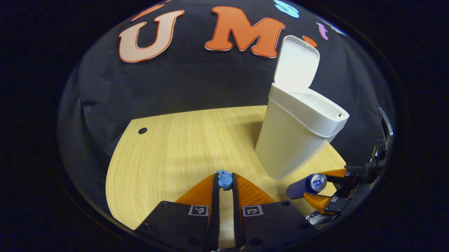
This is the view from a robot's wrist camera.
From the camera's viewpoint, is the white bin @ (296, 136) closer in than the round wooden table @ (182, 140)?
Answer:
Yes.
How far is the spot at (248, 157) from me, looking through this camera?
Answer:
25.8 cm.
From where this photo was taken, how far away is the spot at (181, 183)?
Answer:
19.2 cm.
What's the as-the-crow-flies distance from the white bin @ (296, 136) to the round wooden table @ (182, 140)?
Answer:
26.3 cm.
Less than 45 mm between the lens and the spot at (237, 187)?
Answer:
No.
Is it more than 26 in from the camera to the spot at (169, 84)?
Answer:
No.
